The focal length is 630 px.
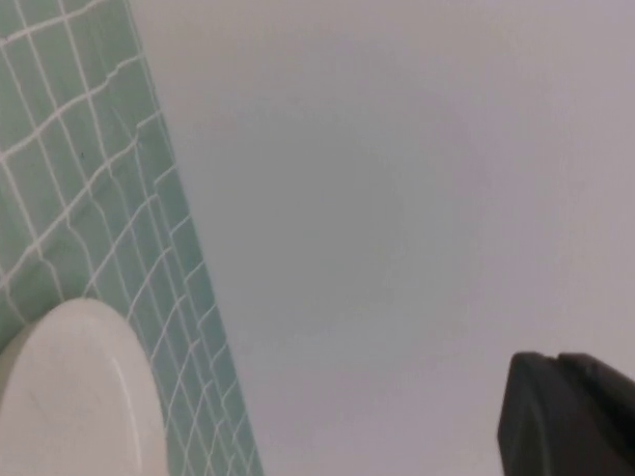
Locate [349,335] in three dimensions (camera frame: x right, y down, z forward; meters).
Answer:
(0.028, 0.088, 0.564)

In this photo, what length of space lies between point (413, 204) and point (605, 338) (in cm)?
21.0

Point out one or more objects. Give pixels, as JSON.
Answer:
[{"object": "white plate", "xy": [76, 399]}]

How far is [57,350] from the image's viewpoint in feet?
1.004

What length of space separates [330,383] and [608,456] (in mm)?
523

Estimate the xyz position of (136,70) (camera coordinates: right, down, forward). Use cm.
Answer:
(-12.1, -11.2, 42.3)

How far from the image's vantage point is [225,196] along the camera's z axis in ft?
1.709

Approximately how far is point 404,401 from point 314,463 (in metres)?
0.118

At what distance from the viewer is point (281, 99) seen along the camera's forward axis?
487mm

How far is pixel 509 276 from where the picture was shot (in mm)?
528

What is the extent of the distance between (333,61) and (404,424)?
1.137 feet

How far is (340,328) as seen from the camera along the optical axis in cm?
56.2

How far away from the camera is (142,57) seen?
0.437 meters

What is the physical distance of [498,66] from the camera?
459 millimetres

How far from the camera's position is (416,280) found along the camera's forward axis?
21.09 inches

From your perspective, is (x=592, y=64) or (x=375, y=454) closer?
(x=592, y=64)
